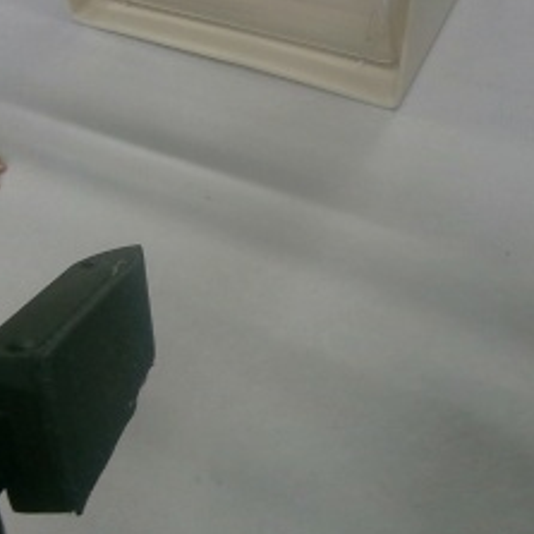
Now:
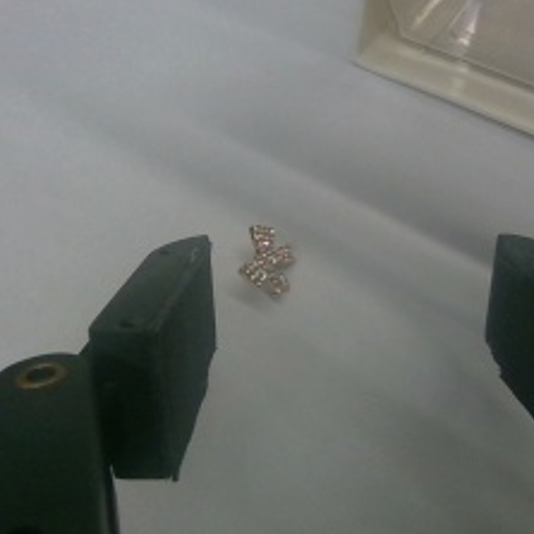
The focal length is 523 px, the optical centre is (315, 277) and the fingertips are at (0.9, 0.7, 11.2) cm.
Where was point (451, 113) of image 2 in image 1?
[155, 51]
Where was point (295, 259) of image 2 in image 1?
[7, 166]
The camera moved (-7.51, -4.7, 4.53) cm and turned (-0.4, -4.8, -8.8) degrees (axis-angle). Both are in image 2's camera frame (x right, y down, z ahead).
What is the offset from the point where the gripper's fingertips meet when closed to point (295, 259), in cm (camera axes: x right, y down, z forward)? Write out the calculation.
Match in image 1: (7, 166)
Lens distortion: small
With the camera's turn undone = (7, 166) rotated by (0.4, 4.8, 8.8) degrees = (82, 126)
Parallax in x = 82 - 295 = -213 px
Pixels from centre = 82 - 315 = -233 px
Depth = (focal length * move right - pixels from centre * move ahead) / parallax = (523 * (-7.51) - (-233) * 4.53) / (-213) = (-3927.73 - (-1055.49)) / (-213) = -2872.24 / (-213) = 13.5 cm
Right of the camera = (x - centre x) * depth / focal length = (295 - 315) * 13.5 / 523 = -0.5 cm
Down from the camera = (y - centre y) * depth / focal length = (259 - 277) * 13.5 / 523 = -0.5 cm
Offset = (right, down, depth) - fingertips = (-0.5, -0.5, 13.5) - (0.9, 0.7, 11.2) = (-1.4, -1.2, 2.3) cm
Between the fingers? no
